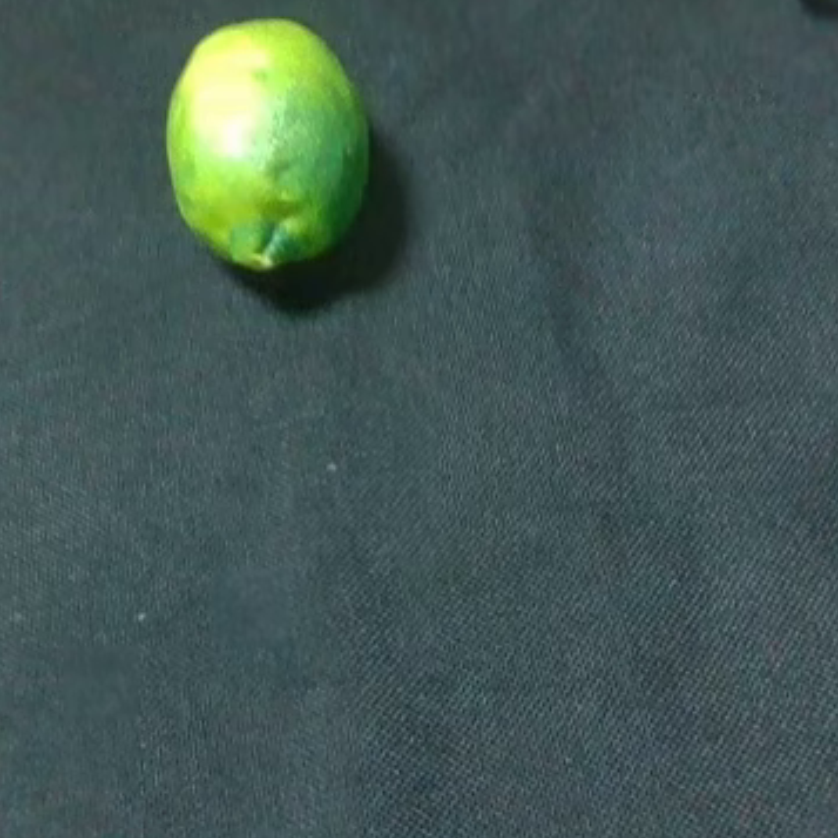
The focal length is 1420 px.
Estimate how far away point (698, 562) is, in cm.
40.9
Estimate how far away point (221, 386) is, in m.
0.45
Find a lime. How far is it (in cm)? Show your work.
Position in the image: (266, 144)
Opposite edges: (268, 19), (268, 271)
Size in the image = 271 - 19 = 252 px
Actual size ≈ 7.9 cm
Distance from the camera = focal length · actual size / size in the image = 1420 · 7.9 / 252 = 44.5 cm
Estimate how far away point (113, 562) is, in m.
0.42
